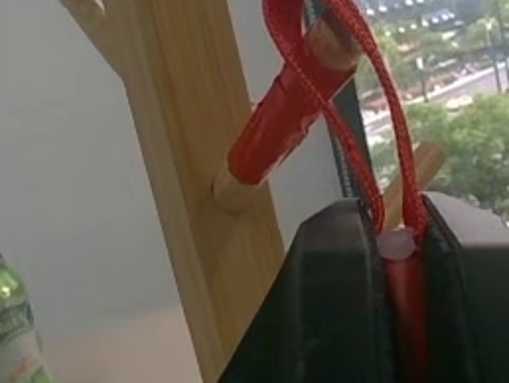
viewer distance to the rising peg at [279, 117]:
13.6 cm
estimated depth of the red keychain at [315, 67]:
11.0 cm
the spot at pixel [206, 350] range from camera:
18.0 cm
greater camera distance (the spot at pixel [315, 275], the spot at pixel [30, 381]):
The spot at pixel [30, 381]
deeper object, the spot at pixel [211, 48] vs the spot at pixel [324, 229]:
The spot at pixel [211, 48]
